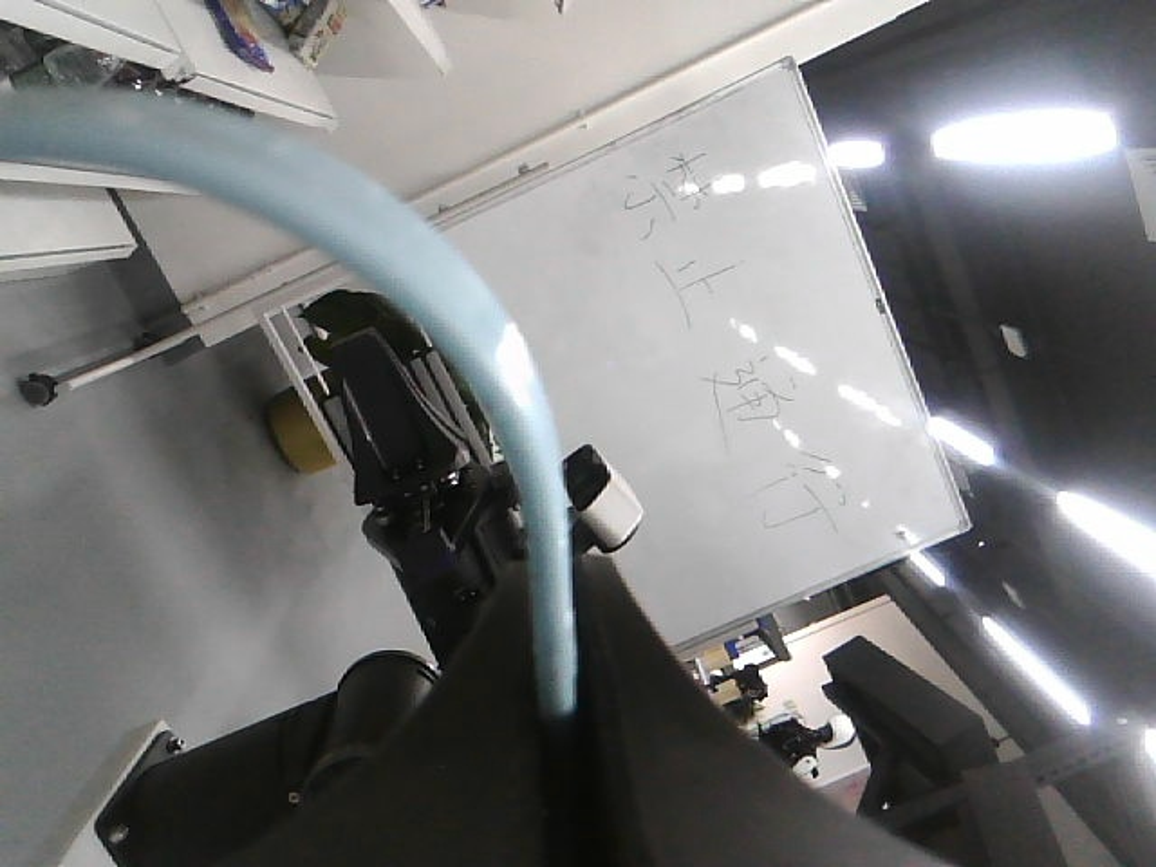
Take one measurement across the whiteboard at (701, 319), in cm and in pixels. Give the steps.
Actual size ≈ 112.2 cm
Edges: (618, 143), (827, 586)
Apparent size = √((827 - 618)² + (586 - 143)²) = 490 px
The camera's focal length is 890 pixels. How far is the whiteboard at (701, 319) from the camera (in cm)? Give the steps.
Distance from the camera = focal length · actual size / apparent size = 890 · 112.2 / 490 = 203.8 cm
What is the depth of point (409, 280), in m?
0.074
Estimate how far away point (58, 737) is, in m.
1.428
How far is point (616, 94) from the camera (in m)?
2.178
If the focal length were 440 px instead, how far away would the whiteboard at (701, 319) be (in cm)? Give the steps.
Distance from the camera = focal length · actual size / apparent size = 440 · 112.2 / 490 = 100.8 cm
